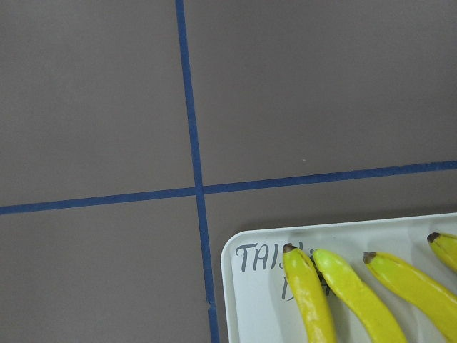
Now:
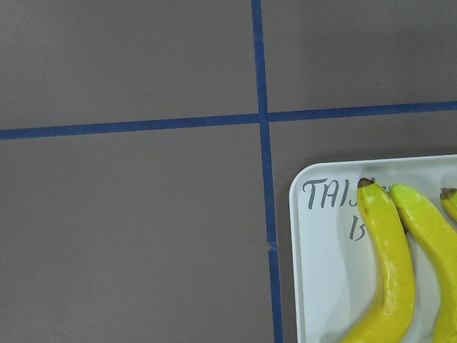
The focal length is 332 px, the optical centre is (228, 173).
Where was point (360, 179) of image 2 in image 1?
[284, 245]
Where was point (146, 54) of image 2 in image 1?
[100, 141]
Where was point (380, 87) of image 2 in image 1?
[304, 159]
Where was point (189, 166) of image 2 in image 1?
[136, 235]
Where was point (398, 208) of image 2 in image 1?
[319, 272]
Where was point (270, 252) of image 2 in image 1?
[209, 311]
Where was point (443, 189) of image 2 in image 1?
[364, 253]
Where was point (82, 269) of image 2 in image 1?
[49, 324]
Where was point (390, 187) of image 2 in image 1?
[318, 250]
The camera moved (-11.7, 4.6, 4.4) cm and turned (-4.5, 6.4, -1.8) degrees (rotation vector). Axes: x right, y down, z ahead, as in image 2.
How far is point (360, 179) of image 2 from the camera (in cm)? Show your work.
Match in image 1: (284, 245)
Lens distortion: small
Corrected for the turn = (284, 245) rotated by (4.5, -6.4, 1.8) degrees = (244, 218)
Shift in x = 244 - 360 = -116 px
Pixels from centre = 244 - 228 = 16 px
Depth = (focal length · move right - pixels from centre · move ahead) / shift = (332 · (-11.7) - 16 · 4.4) / (-116) = (-3884.4 - 70.4) / (-116) = -3954.8 / (-116) = 34.1 cm
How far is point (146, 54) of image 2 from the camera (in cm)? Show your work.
Match in image 1: (100, 141)
Lens distortion: small
Corrected for the turn = (100, 141) rotated by (4.5, -6.4, 1.8) degrees = (55, 107)
Shift in x = 55 - 146 = -91 px
Pixels from centre = 55 - 228 = -173 px
Depth = (focal length · move right - pixels from centre · move ahead) / shift = (332 · (-11.7) - (-173) · 4.4) / (-91) = (-3884.4 - (-761.2)) / (-91) = -3123.2 / (-91) = 34.3 cm
